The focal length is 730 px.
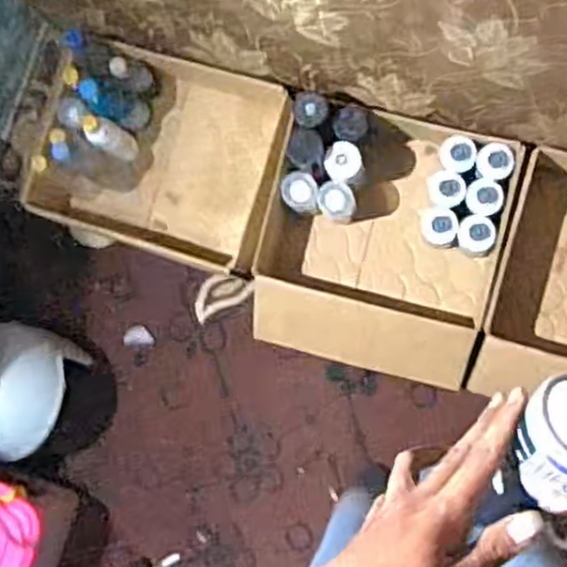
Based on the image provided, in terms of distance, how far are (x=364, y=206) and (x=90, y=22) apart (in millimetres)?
596

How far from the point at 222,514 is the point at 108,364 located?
364 millimetres

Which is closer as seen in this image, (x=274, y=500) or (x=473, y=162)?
(x=473, y=162)

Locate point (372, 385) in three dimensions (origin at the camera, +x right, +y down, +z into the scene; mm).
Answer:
(169, 191, 1370)

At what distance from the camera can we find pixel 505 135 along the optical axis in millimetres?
1217

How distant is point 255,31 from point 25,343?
26.60 inches

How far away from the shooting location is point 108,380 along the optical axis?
1.471 meters

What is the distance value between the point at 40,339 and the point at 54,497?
12.21 inches

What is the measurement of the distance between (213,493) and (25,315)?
1.599 ft

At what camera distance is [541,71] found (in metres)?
1.030

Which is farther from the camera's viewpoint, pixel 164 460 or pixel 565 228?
pixel 164 460

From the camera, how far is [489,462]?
43.2 cm

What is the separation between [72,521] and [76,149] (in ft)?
2.300

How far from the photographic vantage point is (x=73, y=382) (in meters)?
1.445

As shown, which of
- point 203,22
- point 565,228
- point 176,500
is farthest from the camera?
point 176,500

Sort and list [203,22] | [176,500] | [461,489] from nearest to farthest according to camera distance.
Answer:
[461,489] → [203,22] → [176,500]

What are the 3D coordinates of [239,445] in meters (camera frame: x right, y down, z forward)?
(-0.080, 0.314, 1.451)

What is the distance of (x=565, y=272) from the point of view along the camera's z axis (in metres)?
1.324

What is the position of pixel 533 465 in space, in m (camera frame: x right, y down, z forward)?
(0.150, 0.108, 0.426)

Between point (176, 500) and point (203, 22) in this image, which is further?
point (176, 500)

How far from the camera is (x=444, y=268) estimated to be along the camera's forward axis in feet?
4.412

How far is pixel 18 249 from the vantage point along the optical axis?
1399 millimetres

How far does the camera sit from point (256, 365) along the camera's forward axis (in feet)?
4.676
